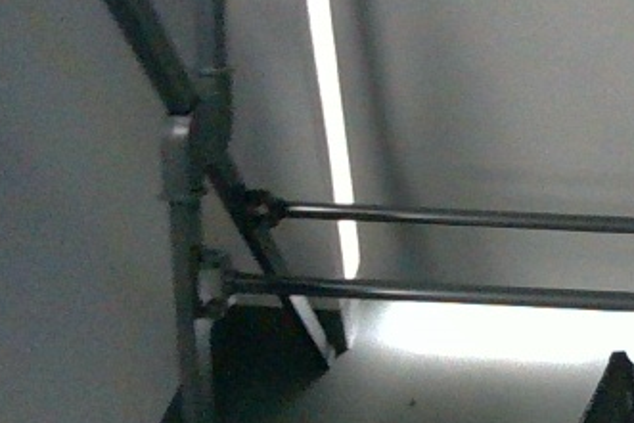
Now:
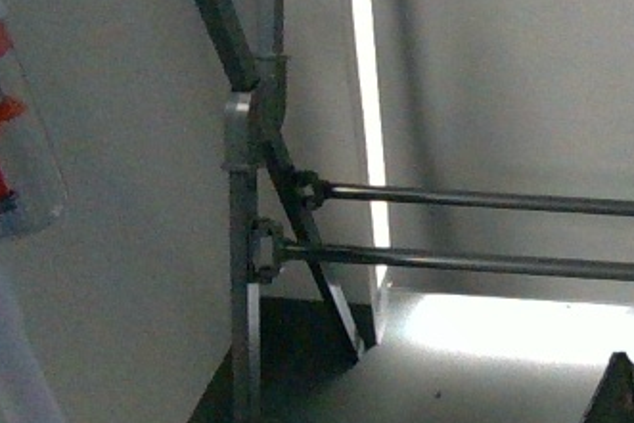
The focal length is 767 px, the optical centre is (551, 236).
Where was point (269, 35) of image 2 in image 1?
[209, 49]
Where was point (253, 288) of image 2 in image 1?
[201, 322]
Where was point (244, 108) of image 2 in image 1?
[182, 132]
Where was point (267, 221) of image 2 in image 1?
[212, 252]
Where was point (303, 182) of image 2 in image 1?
[256, 201]
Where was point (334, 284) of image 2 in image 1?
[299, 295]
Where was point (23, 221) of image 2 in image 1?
out of view
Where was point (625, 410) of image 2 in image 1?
on the gripper
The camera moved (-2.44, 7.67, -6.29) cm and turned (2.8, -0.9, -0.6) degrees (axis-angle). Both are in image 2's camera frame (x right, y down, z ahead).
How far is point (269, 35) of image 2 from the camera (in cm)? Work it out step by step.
Same point in image 1: (209, 49)
Lens distortion: small
Without the rotation = (209, 49) rotated by (-2.8, 0.9, 0.6) degrees = (229, 86)
Shift in y = 86 − 35 = 51 px
Pixels from centre = 86 − 236 = -150 px
Depth = (focal length × move down − pixels from centre × move ahead) / shift = (767 × 7.67 − (-150) × (-6.29)) / 51 = (5882.89 − 943.5) / 51 = 4939.39 / 51 = 96.9 cm
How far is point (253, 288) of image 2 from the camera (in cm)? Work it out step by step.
Same point in image 1: (201, 322)
Lens distortion: small
Without the rotation = (201, 322) rotated by (-2.8, 0.9, 0.6) degrees = (212, 356)
Shift in y = 356 − 288 = 68 px
Pixels from centre = 356 − 236 = 120 px
Depth = (focal length × move down − pixels from centre × move ahead) / shift = (767 × 7.67 − 120 × (-6.29)) / 68 = (5882.89 − (-754.8)) / 68 = 6637.69 / 68 = 97.6 cm
